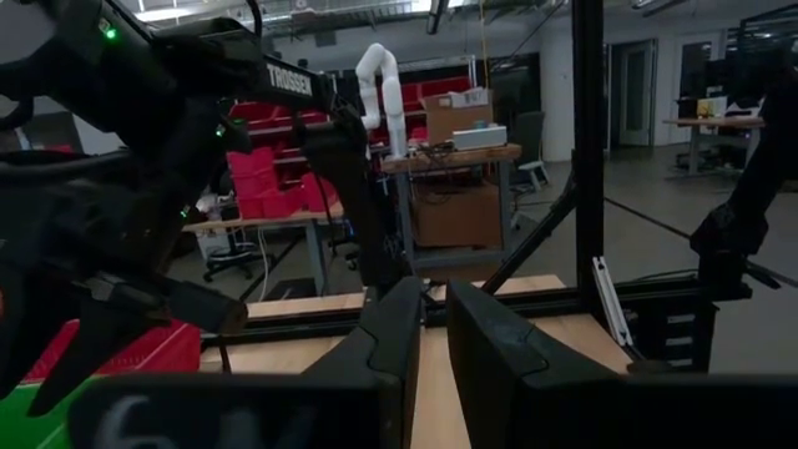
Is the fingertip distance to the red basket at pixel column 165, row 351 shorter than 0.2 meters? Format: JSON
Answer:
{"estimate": false}
